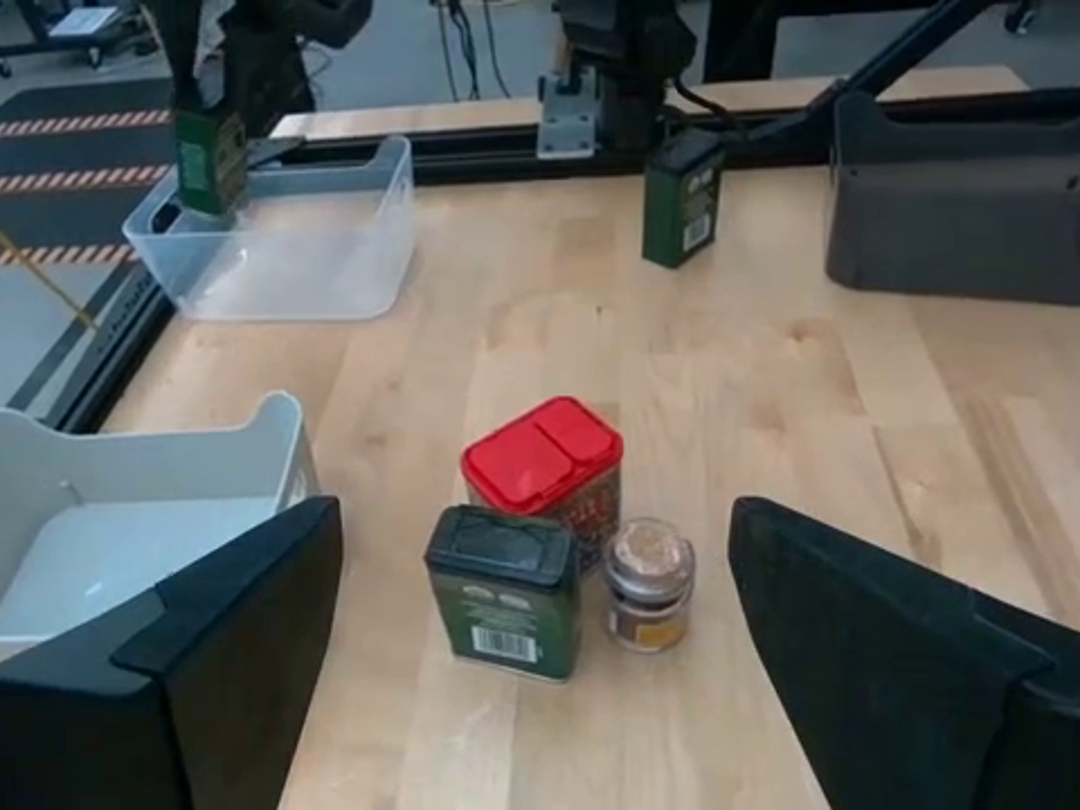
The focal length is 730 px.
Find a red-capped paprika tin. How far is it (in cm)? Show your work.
Position in the image: (543, 469)
Edge pixels: (494, 432), (618, 510)
Apparent size = √((618 − 494)² + (510 − 432)²) = 146 px
True size ≈ 6.9 cm
Distance = focal length × true size ÷ apparent size = 730 × 6.9 ÷ 146 = 34.5 cm
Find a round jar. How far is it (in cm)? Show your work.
Position in the image: (649, 550)
Edge pixels: (608, 585), (691, 585)
Apparent size = 691 − 608 = 83 px
True size ≈ 3.4 cm
Distance = focal length × true size ÷ apparent size = 730 × 3.4 ÷ 83 = 29.9 cm
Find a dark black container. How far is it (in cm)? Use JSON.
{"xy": [1018, 212], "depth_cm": 42.2}
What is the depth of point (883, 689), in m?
0.073
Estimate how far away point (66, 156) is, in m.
2.956
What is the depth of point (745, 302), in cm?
49.8
